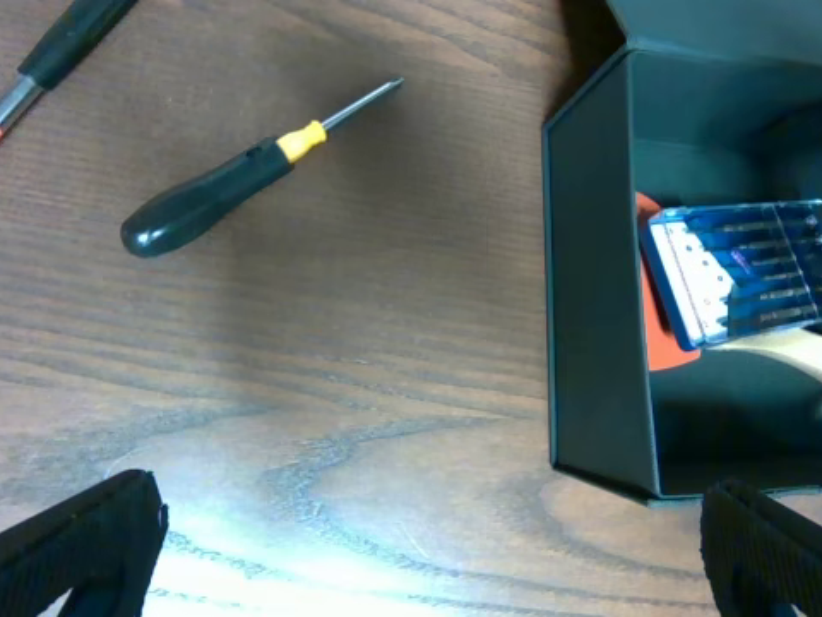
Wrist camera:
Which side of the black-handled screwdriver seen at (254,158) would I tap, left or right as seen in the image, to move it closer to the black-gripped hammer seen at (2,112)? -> right
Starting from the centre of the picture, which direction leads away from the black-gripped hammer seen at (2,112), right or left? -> right
